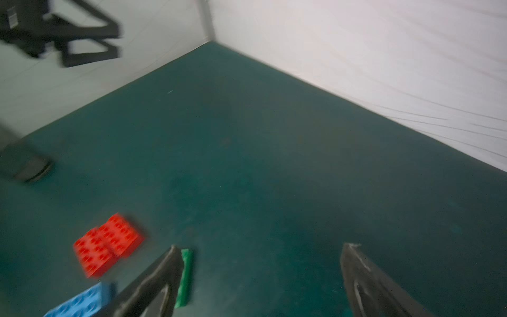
how far is the blue brick away from the gripper tips
I need it in cm.
Approximately 30.5 centimeters
